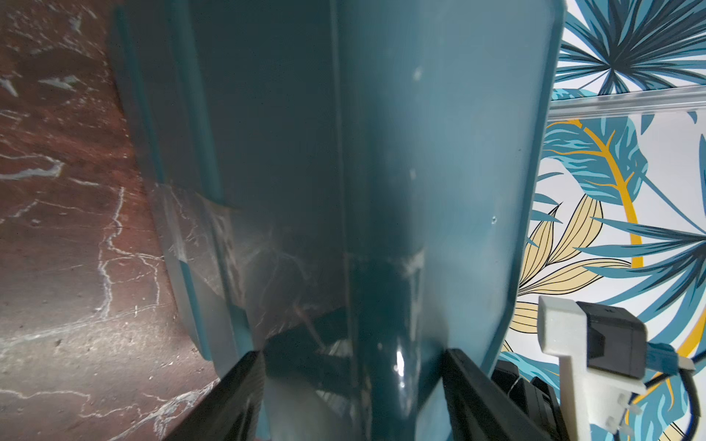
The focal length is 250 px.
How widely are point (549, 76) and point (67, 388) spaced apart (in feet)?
1.182

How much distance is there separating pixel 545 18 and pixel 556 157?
0.678m

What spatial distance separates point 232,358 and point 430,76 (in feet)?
0.480

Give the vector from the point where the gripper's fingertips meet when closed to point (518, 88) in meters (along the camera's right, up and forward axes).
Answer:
(0.065, 0.098, 0.001)

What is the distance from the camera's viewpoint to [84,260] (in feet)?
0.570

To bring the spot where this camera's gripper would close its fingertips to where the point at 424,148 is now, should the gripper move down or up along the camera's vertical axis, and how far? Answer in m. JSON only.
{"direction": "up", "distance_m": 0.066}

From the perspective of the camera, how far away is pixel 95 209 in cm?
17.4

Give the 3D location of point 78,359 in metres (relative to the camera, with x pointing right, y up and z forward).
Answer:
(-0.200, -0.096, 0.179)

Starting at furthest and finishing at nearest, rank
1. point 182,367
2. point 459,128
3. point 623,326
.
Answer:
point 182,367
point 623,326
point 459,128

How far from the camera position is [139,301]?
201mm

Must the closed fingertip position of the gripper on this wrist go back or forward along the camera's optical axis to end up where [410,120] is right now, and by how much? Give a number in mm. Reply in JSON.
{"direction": "back", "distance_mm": 44}

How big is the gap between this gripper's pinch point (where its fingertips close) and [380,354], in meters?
0.033

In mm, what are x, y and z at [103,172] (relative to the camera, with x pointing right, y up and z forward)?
(-176, 31, 174)

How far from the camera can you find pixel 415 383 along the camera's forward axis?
0.073 m

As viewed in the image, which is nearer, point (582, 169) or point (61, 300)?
point (61, 300)

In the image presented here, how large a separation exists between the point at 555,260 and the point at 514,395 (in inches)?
20.16

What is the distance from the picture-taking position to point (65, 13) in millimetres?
150

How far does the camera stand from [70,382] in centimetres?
17.8

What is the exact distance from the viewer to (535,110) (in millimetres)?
121

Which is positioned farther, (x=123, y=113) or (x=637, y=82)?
(x=637, y=82)

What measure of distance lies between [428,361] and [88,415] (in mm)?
271

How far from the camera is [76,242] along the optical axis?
170 millimetres

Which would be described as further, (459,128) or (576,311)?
(576,311)

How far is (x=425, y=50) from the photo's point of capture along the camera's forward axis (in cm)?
4.9

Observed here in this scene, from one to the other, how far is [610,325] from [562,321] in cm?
2.3

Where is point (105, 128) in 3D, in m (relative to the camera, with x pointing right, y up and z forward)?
(-0.172, 0.059, 0.171)

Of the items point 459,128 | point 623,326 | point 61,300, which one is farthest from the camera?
point 61,300
